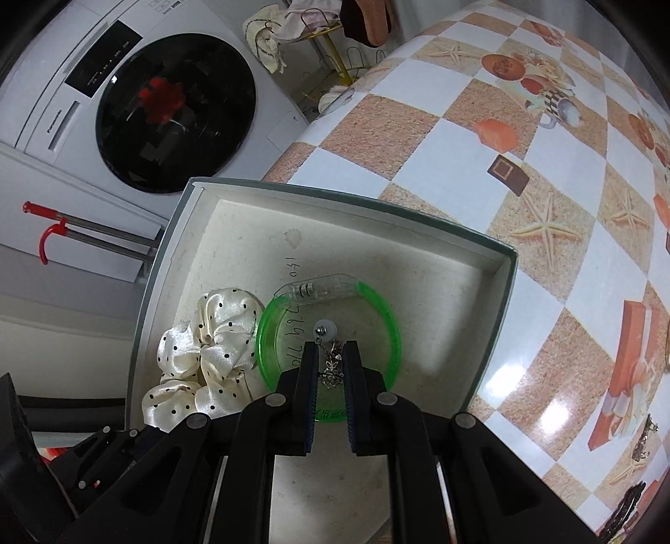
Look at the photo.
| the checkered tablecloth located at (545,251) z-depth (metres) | 0.10 |
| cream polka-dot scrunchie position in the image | (210,356) |
